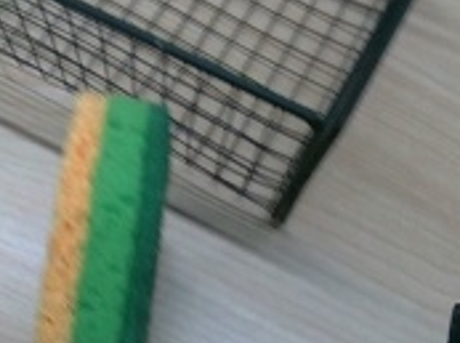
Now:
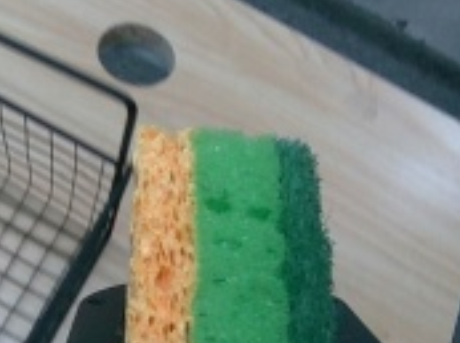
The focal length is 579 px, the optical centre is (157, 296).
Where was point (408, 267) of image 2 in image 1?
out of view
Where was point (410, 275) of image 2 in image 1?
out of view
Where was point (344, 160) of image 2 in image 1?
out of view
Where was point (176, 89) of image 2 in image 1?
out of view
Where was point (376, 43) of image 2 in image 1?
out of view
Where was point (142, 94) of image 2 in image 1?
out of view
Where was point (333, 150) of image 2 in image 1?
out of view
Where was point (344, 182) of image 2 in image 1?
out of view
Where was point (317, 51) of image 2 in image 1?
out of view
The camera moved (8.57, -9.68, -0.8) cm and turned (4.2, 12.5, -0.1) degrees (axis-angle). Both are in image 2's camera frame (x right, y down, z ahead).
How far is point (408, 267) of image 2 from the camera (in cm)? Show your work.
Match in image 1: out of view, so can't triangulate
Estimated depth ≈ 35.1 cm
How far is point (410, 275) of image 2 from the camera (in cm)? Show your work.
Match in image 1: out of view, so can't triangulate
Estimated depth ≈ 34.9 cm
